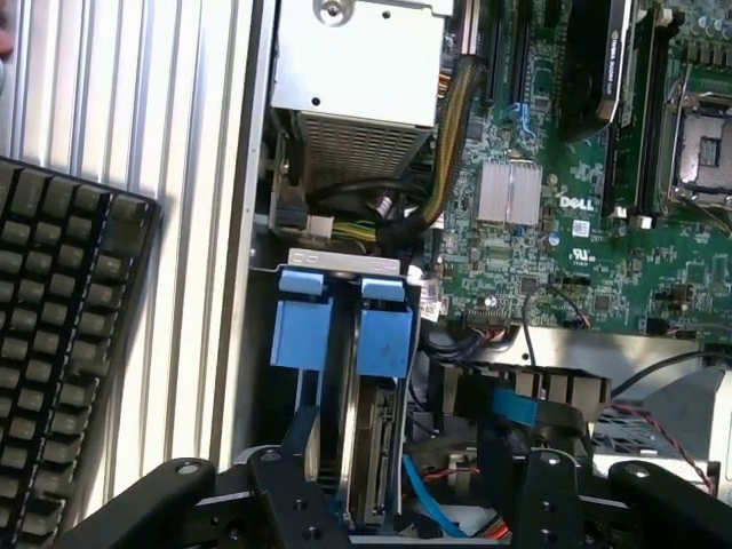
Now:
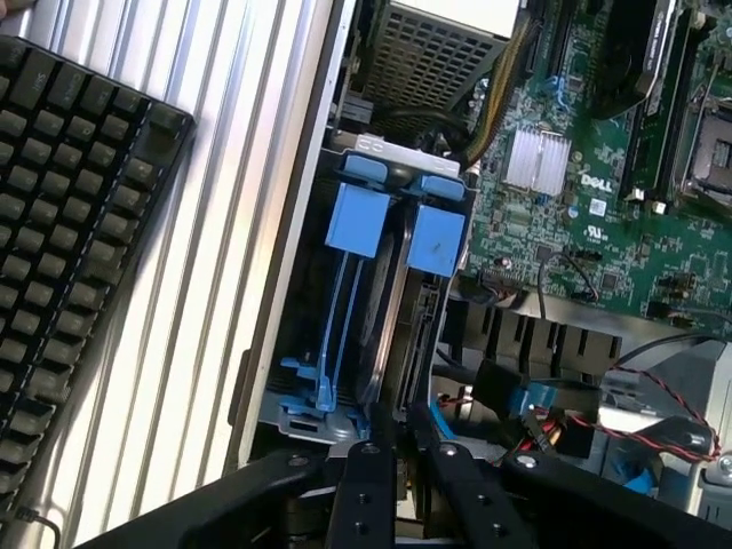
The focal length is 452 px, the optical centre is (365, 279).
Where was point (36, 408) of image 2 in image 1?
[44, 508]
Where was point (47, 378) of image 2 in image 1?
[50, 479]
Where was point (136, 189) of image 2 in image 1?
[108, 285]
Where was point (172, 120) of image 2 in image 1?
[132, 213]
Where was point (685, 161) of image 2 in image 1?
[669, 167]
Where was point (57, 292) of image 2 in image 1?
[48, 395]
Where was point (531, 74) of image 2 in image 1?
[492, 103]
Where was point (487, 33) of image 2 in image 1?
[408, 125]
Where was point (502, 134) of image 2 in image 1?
[470, 168]
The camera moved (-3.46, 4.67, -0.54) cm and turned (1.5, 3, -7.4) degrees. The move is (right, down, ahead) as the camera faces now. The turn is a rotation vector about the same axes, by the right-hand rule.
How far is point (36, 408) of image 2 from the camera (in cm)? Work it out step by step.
Match in image 1: (44, 508)
Lens distortion: small
Corrected for the turn = (44, 508) rotated by (-1.5, -3, 7.4) degrees = (-27, 486)
Parallax in y = 486 - 408 = 78 px
Pixels from centre = 486 - 279 = 207 px
Depth = (focal length * move down - pixels from centre * move ahead) / parallax = (452 * 4.67 - 207 * (-0.54)) / 78 = (2110.84 - (-111.78)) / 78 = 2222.62 / 78 = 28.5 cm
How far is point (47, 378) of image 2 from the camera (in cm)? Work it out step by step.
Match in image 1: (50, 479)
Lens distortion: small
Corrected for the turn = (50, 479) rotated by (-1.5, -3, 7.4) degrees = (-16, 456)
Parallax in y = 456 - 378 = 78 px
Pixels from centre = 456 - 279 = 177 px
Depth = (focal length * move down - pixels from centre * move ahead) / parallax = (452 * 4.67 - 177 * (-0.54)) / 78 = (2110.84 - (-95.58)) / 78 = 2206.42 / 78 = 28.3 cm
